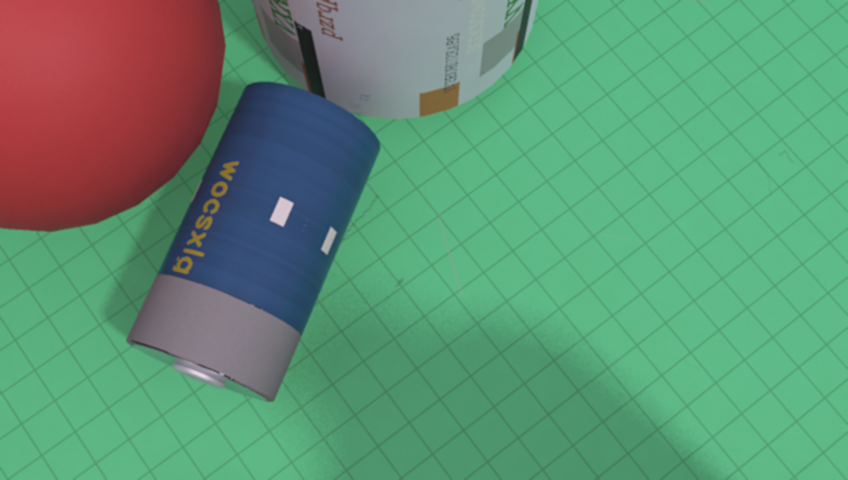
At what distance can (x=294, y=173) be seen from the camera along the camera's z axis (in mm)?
214

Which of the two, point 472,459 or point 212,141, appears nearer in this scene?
point 472,459

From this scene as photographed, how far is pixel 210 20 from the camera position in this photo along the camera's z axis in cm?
21.1

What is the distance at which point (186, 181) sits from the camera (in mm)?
248

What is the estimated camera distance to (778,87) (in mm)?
254

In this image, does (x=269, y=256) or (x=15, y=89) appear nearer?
(x=15, y=89)

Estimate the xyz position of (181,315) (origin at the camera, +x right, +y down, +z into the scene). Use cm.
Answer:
(-4.8, 1.5, 20.5)

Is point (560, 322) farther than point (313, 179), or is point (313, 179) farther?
point (560, 322)

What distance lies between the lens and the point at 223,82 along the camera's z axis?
255mm

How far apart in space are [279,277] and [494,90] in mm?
77

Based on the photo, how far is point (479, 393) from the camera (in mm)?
233

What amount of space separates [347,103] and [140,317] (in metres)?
0.07

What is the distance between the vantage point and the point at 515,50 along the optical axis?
0.800 feet

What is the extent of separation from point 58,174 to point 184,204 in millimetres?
53

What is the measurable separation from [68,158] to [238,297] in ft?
0.14

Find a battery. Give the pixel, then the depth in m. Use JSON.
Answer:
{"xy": [257, 241], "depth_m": 0.209}

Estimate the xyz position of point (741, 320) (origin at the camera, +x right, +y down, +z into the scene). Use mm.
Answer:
(72, 18, 238)

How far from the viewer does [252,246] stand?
20.9 cm
